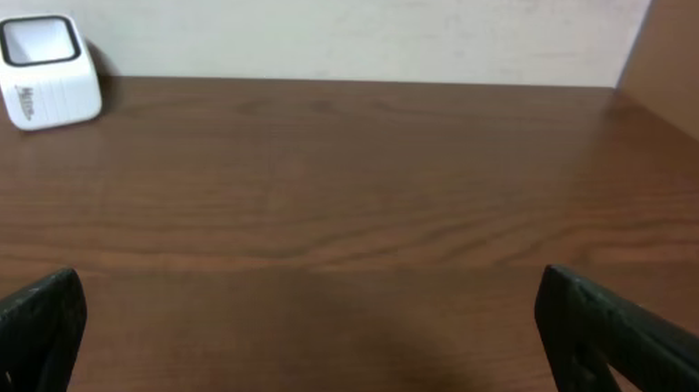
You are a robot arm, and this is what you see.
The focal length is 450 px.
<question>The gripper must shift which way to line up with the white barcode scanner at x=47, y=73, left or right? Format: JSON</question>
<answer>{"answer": "left"}</answer>
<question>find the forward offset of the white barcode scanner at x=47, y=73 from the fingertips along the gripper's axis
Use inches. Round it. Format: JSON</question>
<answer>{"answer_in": 14}</answer>
